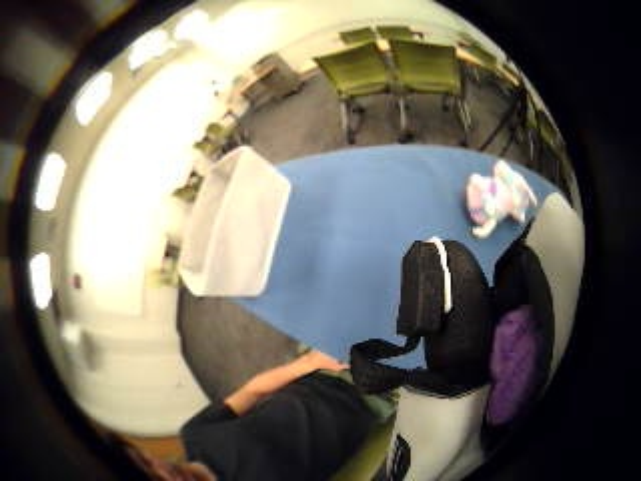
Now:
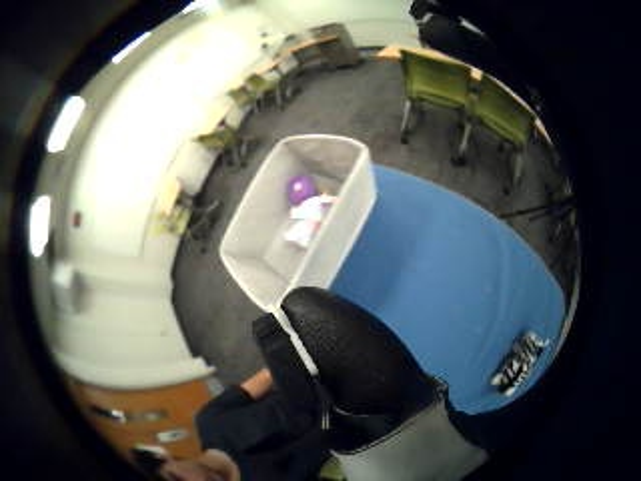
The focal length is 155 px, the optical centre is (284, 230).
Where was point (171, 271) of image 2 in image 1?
[176, 323]
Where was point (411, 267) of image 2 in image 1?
[339, 227]
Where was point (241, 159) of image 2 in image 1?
hidden
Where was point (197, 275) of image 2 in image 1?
[199, 322]
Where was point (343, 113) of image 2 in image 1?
[295, 136]
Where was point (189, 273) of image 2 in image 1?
[192, 322]
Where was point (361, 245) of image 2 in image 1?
[290, 227]
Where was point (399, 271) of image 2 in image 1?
[329, 235]
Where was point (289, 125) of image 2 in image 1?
hidden
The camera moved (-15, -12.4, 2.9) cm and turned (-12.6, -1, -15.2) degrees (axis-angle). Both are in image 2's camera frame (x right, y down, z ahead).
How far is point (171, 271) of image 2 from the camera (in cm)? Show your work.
Same point in image 1: (176, 323)
Lens distortion: too large to triangulate
Estimated depth ≈ 257.7 cm
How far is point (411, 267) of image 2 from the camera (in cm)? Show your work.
Same point in image 1: (339, 227)
Lens distortion: too large to triangulate
Estimated depth ≈ 27.3 cm
